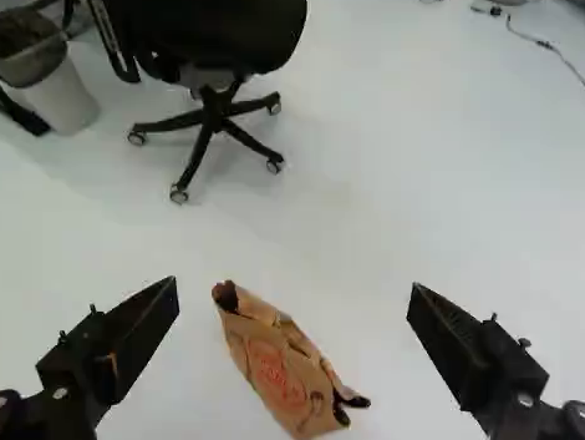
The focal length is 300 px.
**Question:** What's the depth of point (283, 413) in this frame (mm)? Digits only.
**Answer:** 725

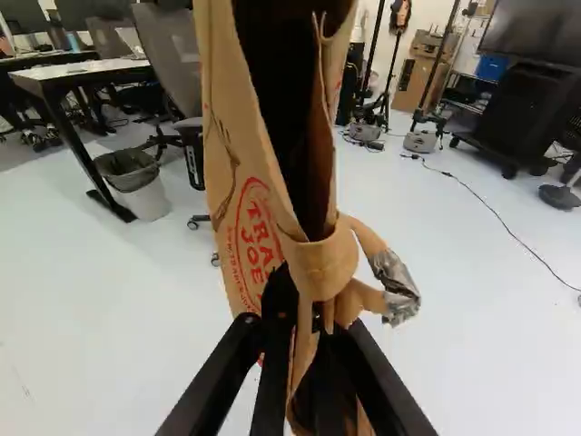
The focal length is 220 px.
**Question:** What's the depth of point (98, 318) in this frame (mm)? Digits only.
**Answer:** 988

